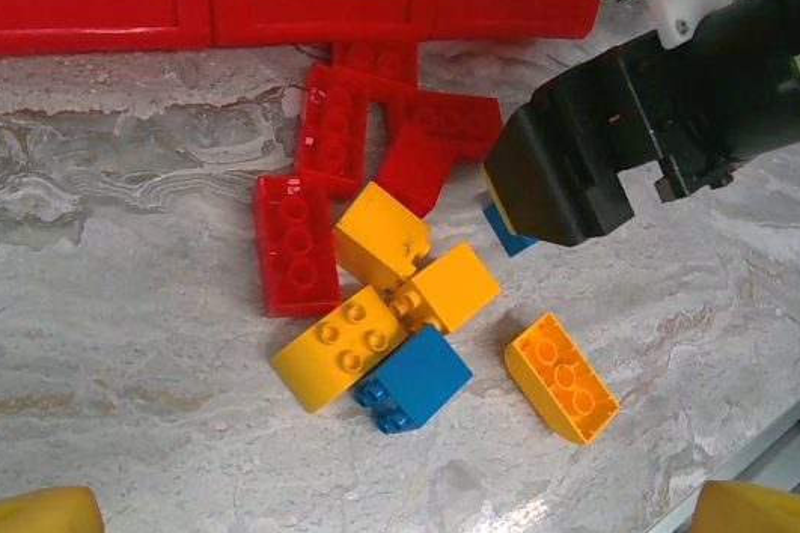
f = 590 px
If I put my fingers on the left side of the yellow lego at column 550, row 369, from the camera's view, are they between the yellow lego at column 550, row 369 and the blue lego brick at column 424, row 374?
yes

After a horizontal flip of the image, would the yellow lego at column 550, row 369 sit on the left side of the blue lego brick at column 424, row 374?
yes

